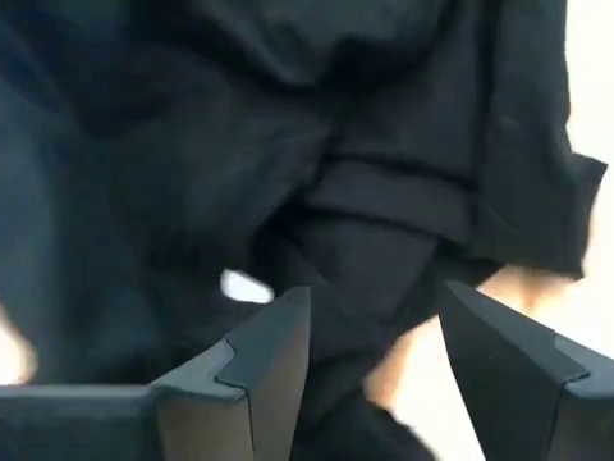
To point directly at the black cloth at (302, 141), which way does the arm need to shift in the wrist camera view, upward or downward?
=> up
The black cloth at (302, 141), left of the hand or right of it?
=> left
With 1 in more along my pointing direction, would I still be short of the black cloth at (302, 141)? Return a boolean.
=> True
